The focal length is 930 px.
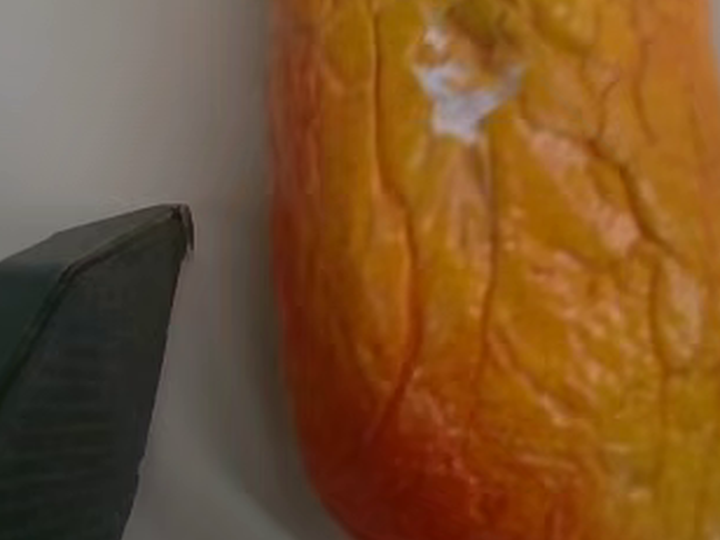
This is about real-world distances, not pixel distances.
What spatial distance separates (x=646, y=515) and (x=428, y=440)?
0.019m

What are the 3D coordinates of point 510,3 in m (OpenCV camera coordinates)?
(0.012, -0.022, 0.074)

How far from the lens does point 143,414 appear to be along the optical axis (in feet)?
0.280

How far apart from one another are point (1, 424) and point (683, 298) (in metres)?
0.052

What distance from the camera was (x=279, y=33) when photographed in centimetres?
8.3

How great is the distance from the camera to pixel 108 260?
0.079 meters

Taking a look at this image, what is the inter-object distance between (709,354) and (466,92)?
30mm

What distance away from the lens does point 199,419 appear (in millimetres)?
105

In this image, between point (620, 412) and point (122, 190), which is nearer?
point (620, 412)

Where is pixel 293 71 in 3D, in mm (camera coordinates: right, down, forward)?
(-6, -18, 81)

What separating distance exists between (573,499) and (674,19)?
43mm

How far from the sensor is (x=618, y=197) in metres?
0.074

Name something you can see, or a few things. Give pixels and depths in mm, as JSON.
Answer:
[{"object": "mango", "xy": [494, 134], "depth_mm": 73}]

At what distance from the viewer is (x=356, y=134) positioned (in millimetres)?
75

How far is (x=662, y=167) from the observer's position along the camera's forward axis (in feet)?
0.249

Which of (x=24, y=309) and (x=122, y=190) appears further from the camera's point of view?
(x=122, y=190)

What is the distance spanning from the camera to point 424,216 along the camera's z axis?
7.3 cm
